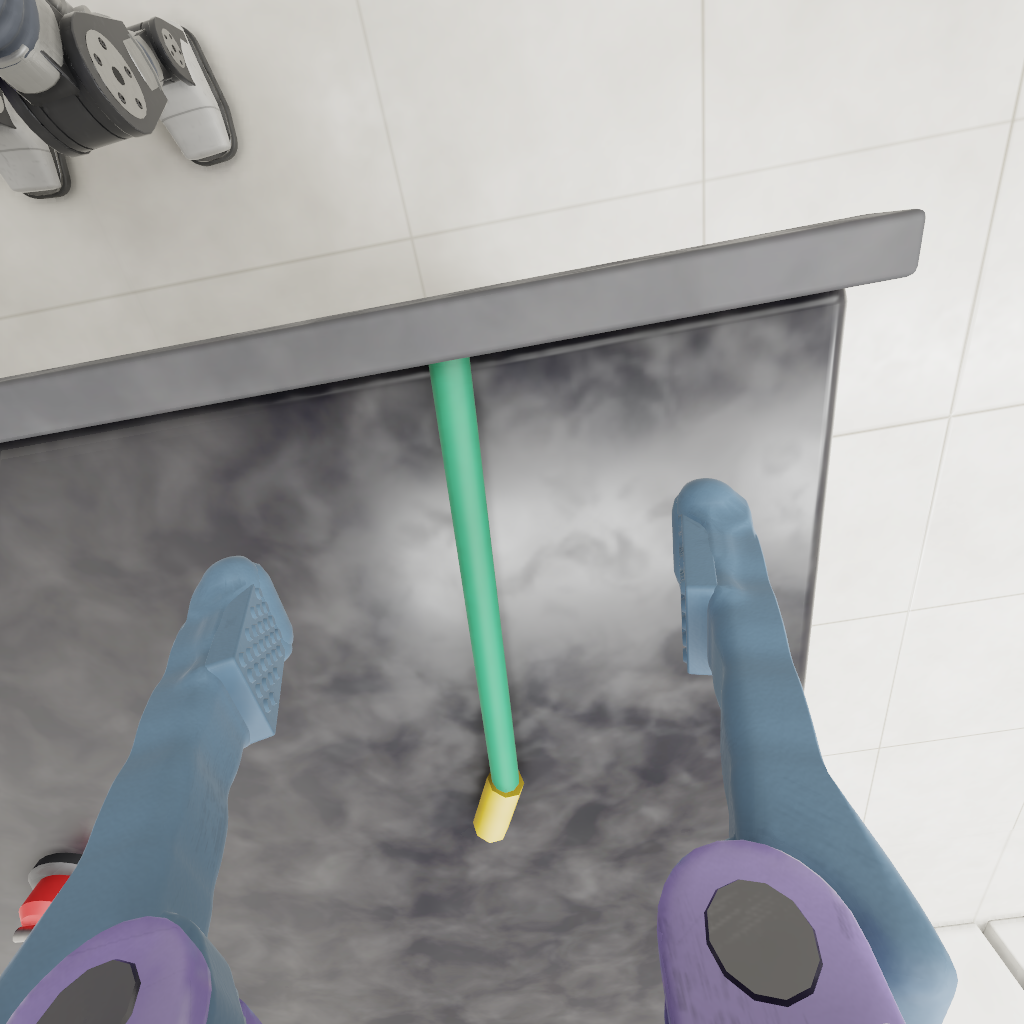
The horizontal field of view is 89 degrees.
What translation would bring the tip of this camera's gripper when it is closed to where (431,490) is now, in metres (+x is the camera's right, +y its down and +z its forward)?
(-0.026, -0.023, 0.096)

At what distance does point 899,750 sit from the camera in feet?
5.946

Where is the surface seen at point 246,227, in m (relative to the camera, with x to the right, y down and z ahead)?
(-0.537, -0.576, 1.050)

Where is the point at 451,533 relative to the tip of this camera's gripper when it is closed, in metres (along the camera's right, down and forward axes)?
(-0.018, -0.004, 0.106)

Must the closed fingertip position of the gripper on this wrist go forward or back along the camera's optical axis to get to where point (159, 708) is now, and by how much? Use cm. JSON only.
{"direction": "back", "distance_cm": 4.4}

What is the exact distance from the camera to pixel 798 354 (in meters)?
0.209

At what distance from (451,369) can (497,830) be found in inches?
10.49

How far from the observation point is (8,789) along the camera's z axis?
308mm

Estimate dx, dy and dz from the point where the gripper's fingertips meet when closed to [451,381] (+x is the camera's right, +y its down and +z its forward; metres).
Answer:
(-0.013, -0.062, 0.059)

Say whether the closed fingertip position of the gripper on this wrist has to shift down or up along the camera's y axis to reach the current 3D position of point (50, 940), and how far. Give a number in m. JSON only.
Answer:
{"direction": "down", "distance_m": 0.035}

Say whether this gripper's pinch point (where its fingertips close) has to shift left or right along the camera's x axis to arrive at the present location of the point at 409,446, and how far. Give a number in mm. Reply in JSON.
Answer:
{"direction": "left", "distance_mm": 34}

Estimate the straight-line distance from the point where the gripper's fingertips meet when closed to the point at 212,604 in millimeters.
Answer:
61

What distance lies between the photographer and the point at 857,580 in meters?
1.484

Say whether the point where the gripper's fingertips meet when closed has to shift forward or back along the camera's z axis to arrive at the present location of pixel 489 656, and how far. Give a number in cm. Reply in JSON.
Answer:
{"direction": "forward", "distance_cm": 11.7}

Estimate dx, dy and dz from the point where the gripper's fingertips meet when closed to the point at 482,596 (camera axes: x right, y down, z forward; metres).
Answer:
(-0.004, 0.025, 0.102)

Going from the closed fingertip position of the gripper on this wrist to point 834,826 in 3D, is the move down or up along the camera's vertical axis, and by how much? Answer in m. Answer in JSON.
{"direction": "down", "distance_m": 0.020}

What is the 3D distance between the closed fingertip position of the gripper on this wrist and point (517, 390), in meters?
0.100

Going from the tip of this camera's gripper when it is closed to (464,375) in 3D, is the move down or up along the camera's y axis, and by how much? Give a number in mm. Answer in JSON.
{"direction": "up", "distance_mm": 65}
